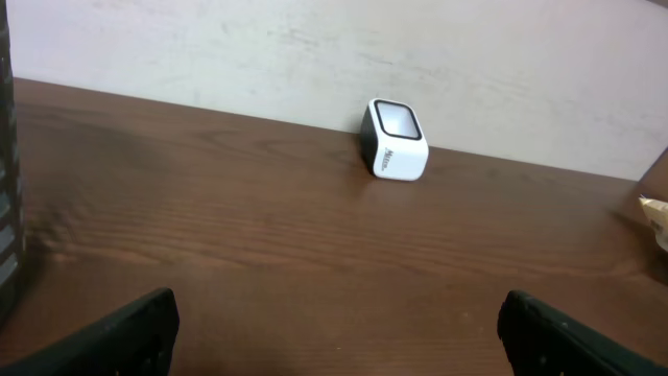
Depth of pixel <186, 242> from the viewer?
A: 12.4 inches B: 7.0 inches
A
distance camera pixel <439, 313>
A: 18.6 inches B: 9.0 inches C: 13.0 inches D: 26.8 inches
C
What is the distance between the camera and pixel <429, 46>?
A: 33.6 inches B: 14.9 inches C: 22.4 inches
C
Find the depth of pixel <153, 182>.
A: 25.8 inches B: 8.4 inches C: 14.7 inches
C
I'd like the distance from the camera to pixel <289, 87>.
A: 36.2 inches B: 22.2 inches C: 13.6 inches
B
Along the viewing direction, how far away is pixel <577, 143>?
A: 29.2 inches B: 59.0 inches C: 7.2 inches D: 14.5 inches
A
What is the distance between the camera and pixel <56, 192>?
A: 6.2 inches B: 26.1 inches C: 53.8 inches D: 12.7 inches
D
Roughly how far is pixel <439, 313> from pixel <429, 46> in the actual scene?
A: 1.9 inches B: 8.2 inches C: 17.2 inches D: 4.0 inches
C
